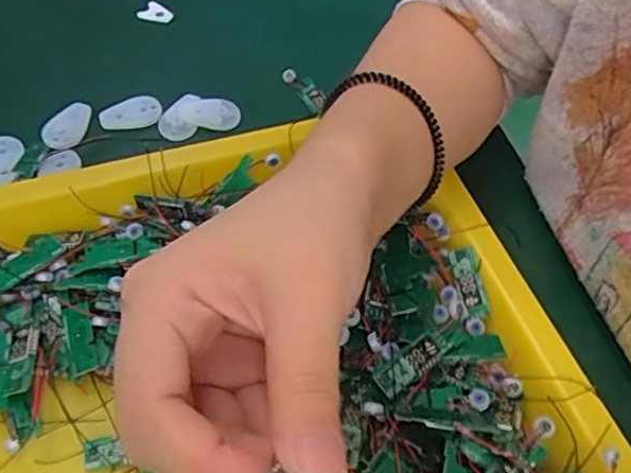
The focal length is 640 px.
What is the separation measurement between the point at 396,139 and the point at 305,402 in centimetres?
12.1

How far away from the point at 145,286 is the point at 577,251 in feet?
0.729

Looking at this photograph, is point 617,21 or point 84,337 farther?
point 84,337

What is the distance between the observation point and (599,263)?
0.953 ft

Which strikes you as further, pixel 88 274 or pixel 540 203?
pixel 540 203

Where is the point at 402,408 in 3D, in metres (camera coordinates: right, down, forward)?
(0.034, 0.068, 0.255)

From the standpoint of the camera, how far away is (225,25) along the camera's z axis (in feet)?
1.503

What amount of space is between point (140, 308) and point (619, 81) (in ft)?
0.697

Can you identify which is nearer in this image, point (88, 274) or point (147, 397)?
point (147, 397)

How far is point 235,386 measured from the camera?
20.1 cm

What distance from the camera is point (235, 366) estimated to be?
20.3 cm

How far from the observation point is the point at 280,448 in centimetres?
15.1

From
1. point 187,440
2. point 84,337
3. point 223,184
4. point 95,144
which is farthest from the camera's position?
point 95,144

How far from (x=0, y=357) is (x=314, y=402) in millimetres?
178

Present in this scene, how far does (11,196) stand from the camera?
30.5 cm

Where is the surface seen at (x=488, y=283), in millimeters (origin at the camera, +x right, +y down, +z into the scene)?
(79, 22, 294)

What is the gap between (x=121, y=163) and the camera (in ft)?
1.044

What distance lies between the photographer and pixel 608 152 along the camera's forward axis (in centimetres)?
27.8

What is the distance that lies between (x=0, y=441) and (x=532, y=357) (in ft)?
0.739

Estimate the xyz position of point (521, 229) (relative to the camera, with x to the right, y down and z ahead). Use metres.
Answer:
(0.110, -0.004, 0.343)

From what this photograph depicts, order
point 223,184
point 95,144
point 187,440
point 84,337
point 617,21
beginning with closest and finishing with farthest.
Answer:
point 187,440 < point 617,21 < point 84,337 < point 223,184 < point 95,144

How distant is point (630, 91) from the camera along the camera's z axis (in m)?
0.256

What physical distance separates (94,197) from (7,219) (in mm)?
41
